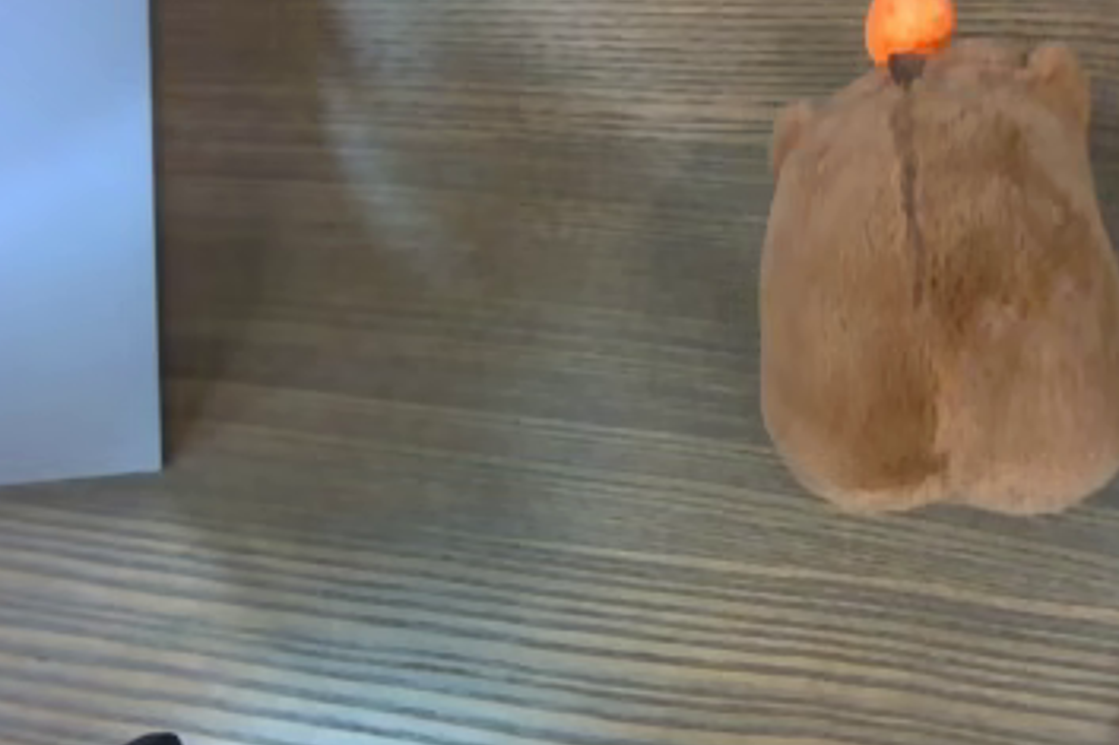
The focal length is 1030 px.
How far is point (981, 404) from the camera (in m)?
0.199
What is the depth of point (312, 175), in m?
0.317
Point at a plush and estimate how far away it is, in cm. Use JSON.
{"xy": [952, 337], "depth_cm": 19.6}
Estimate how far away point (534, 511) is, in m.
0.305
